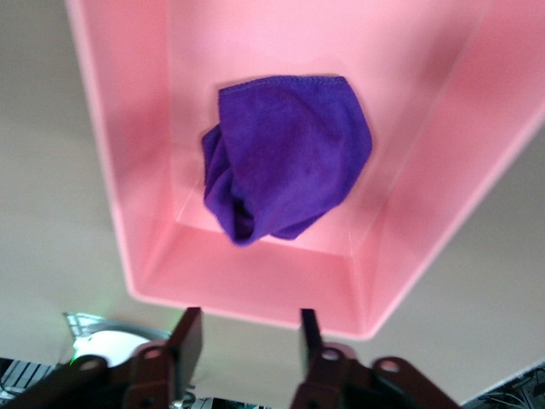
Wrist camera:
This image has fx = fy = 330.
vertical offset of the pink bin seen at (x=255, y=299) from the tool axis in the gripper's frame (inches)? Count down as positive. 2.2
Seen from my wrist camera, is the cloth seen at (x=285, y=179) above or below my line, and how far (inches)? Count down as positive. -2.7
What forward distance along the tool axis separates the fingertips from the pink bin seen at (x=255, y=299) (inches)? 6.7
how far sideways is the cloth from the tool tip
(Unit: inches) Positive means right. 0.8
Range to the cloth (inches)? 10.8
